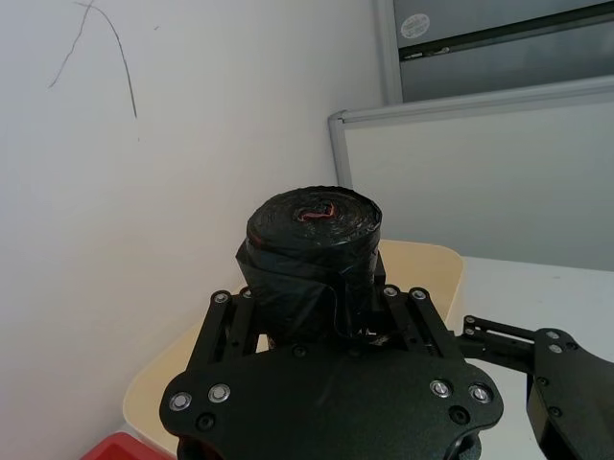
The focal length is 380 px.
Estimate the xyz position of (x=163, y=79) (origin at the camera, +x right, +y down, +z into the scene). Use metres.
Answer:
(-0.161, -0.172, 0.424)

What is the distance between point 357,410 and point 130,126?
0.387 m

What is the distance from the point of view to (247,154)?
0.570 metres

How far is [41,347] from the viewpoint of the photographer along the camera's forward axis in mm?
351

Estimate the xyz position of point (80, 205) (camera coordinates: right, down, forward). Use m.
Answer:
(-0.224, -0.025, 0.371)

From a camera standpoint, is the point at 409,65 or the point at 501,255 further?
the point at 409,65

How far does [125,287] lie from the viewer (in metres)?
0.426

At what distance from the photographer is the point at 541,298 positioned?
54.4cm

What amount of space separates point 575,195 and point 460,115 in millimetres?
233

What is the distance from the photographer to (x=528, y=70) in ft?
2.670

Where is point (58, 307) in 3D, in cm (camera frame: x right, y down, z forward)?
(-24.0, 7.4, 36.2)

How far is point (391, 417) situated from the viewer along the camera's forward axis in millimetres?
109

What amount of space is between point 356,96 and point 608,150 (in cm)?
50.2

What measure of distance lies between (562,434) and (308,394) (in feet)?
0.350

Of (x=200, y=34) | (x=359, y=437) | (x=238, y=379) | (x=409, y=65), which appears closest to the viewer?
(x=359, y=437)

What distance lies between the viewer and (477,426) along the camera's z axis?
10.3 centimetres

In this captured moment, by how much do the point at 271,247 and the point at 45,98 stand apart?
312 mm

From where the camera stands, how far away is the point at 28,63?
1.019 feet

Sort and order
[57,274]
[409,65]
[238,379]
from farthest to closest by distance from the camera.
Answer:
[409,65] > [57,274] > [238,379]

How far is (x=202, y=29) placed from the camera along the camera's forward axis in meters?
0.459

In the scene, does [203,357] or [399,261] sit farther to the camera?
[399,261]

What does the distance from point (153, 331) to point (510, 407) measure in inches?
16.31

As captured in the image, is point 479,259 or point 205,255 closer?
point 205,255
